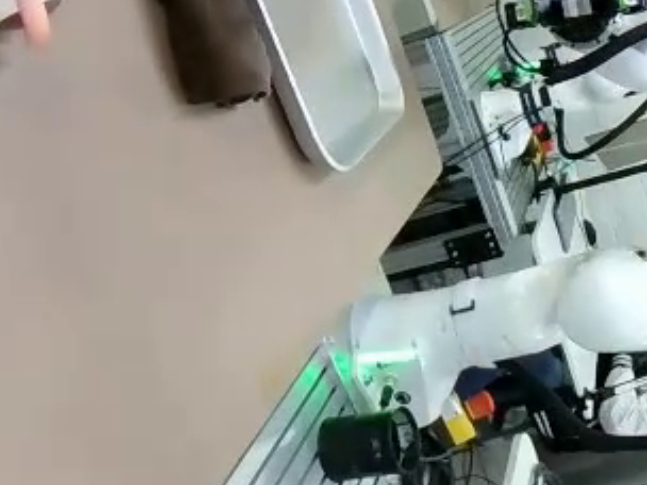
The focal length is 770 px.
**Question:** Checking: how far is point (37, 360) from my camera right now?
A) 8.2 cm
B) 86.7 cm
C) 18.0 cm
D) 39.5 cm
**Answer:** D) 39.5 cm

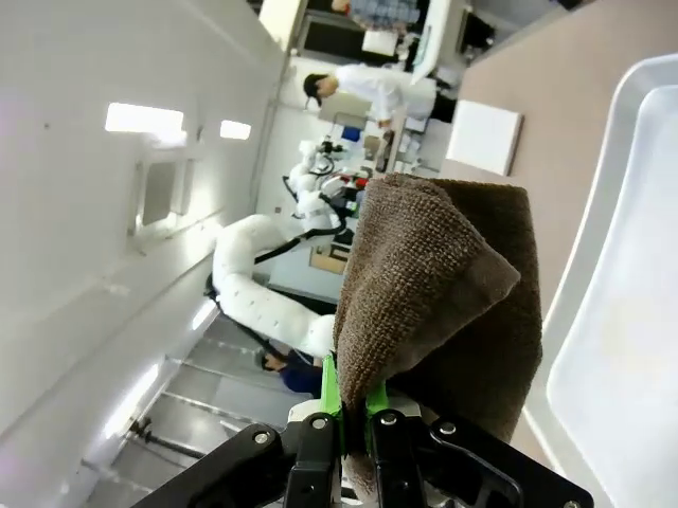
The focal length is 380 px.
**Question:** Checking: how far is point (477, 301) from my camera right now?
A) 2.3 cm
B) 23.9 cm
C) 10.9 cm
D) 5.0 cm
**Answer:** C) 10.9 cm

